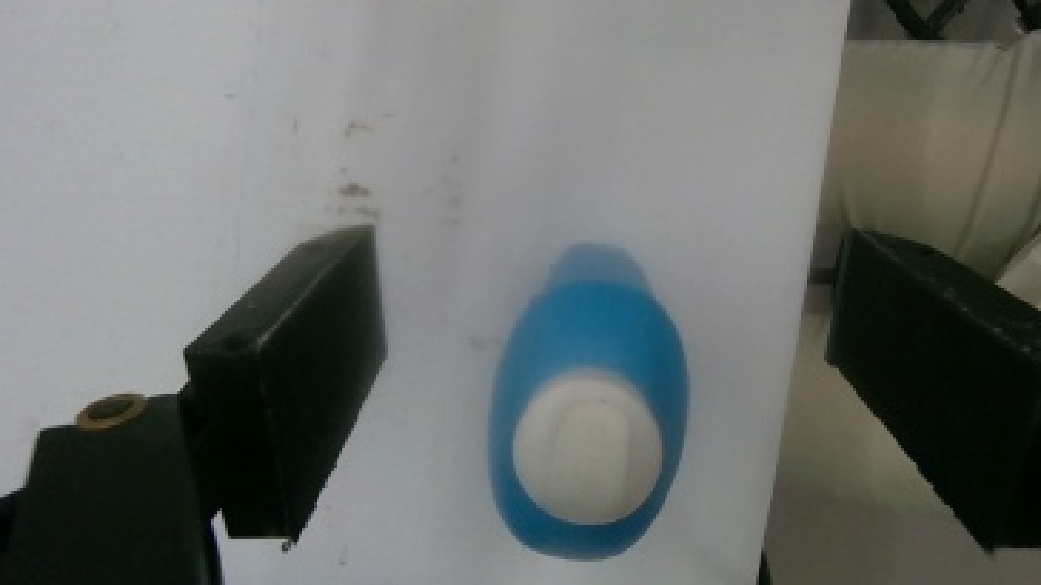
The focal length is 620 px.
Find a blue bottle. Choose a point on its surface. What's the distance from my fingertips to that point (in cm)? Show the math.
Where the fingertips would meet: at (598, 284), depth ≈ 11.4 cm
Blue bottle: at (591, 400), depth ≈ 12.8 cm
Forward = object depth - fingertip depth = 12.8 - 11.4 = 1.4 cm
Right of the fingertips ≈ 0.0 cm
Down from the fingertips ≈ 2.5 cm
Straight-line distance = √(forward² + right² + down²) = √(1.4² + 0.0² + 2.5²) = 2.9 cm
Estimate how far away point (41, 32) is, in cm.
33.4
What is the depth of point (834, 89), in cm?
30.7
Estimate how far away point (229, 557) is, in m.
0.341
